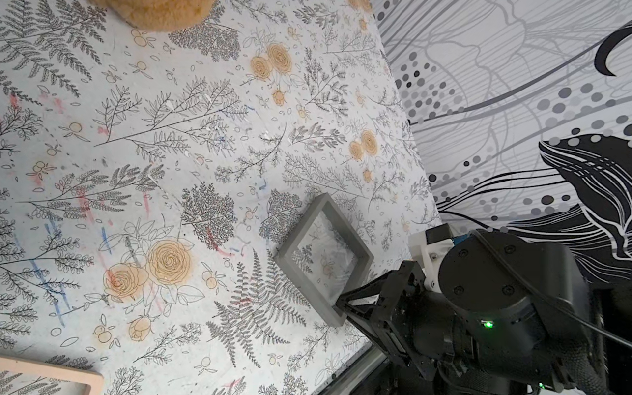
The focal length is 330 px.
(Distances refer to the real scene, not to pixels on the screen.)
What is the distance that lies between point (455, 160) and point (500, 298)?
1.709 ft

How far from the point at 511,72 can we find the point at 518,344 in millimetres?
523

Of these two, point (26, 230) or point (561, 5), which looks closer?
point (26, 230)

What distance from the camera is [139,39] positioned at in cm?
31.6

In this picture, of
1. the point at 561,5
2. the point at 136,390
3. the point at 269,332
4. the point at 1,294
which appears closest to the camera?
the point at 1,294

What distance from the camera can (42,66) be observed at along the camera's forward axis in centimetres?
25.1

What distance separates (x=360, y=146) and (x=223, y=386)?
0.376 meters

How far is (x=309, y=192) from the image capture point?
0.428 meters

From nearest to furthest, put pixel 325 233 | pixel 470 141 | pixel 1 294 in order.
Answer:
pixel 1 294 < pixel 325 233 < pixel 470 141

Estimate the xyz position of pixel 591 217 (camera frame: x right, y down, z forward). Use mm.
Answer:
(441, 34, 591)

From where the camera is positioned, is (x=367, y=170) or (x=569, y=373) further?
(x=367, y=170)

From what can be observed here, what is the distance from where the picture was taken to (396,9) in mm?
715

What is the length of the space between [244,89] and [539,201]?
1.772 feet

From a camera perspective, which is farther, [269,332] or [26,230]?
[269,332]

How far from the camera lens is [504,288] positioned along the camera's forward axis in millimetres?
220

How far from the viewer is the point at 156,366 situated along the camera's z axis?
0.248 meters

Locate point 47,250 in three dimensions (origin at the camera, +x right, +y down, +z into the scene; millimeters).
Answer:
(-199, 36, 220)

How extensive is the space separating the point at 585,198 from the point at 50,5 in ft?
2.441

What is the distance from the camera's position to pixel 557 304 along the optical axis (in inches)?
8.01

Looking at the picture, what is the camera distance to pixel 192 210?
0.308m

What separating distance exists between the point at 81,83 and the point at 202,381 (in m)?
0.263

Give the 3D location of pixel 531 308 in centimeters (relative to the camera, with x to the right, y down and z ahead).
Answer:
(13.0, 6.5, 21.3)

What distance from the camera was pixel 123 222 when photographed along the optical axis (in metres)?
0.261
